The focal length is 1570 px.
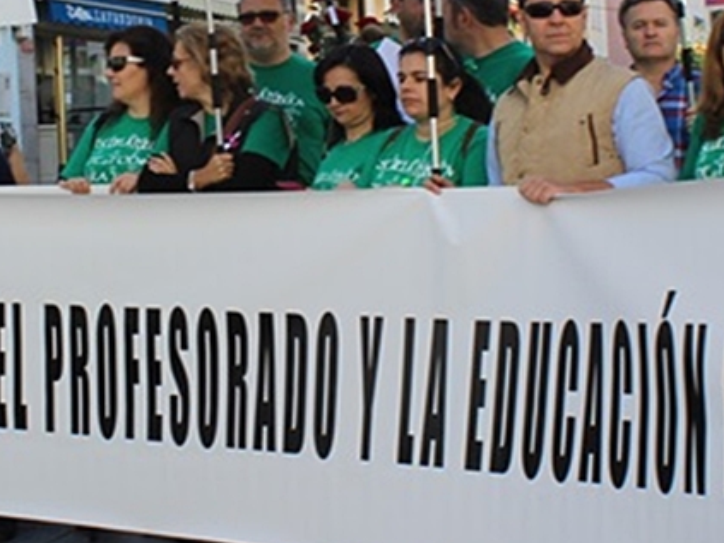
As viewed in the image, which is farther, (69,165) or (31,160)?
(31,160)

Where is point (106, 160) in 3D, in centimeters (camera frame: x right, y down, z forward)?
(-96, -42, 591)

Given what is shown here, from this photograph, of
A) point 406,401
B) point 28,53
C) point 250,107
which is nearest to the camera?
point 406,401

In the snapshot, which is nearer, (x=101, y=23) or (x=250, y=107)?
(x=250, y=107)

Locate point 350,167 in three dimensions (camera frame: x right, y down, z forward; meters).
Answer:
(-0.04, -0.34, 5.16)

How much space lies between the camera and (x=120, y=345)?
5097 millimetres

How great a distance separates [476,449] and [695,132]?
1113 mm

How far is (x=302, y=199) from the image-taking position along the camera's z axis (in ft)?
15.3

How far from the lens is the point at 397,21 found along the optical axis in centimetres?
784

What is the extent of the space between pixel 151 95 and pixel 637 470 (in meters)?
2.62

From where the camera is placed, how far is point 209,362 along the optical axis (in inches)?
194

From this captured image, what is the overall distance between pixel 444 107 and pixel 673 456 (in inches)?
57.8

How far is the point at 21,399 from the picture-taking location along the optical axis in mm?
5288

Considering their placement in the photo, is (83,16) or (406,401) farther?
(83,16)

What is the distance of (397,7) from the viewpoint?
24.0ft

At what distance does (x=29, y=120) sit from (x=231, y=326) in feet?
71.9

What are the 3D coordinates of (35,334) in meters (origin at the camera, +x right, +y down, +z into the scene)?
(-1.08, 0.21, 5.25)

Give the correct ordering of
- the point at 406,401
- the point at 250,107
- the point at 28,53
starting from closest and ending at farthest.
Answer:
1. the point at 406,401
2. the point at 250,107
3. the point at 28,53

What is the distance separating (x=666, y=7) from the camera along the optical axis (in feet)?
19.6

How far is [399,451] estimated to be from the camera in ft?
14.9

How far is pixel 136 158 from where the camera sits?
19.2 ft

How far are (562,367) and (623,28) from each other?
2298 millimetres

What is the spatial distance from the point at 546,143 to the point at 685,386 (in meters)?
0.97
